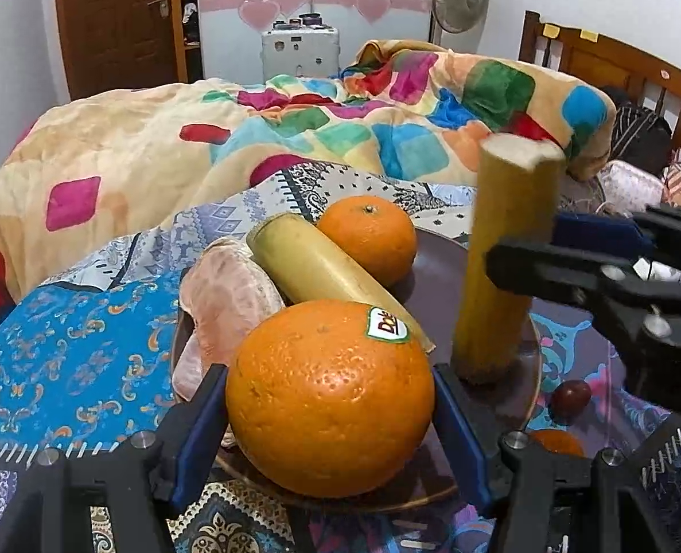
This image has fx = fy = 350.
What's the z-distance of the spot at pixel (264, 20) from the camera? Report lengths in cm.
148.5 cm
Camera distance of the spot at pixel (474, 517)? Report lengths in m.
0.118 m
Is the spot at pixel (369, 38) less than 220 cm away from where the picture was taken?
yes
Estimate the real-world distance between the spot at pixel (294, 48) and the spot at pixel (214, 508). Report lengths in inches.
66.0 in
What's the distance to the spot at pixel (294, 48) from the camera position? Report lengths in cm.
134.8 cm
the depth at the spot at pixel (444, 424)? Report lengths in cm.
9.2 cm
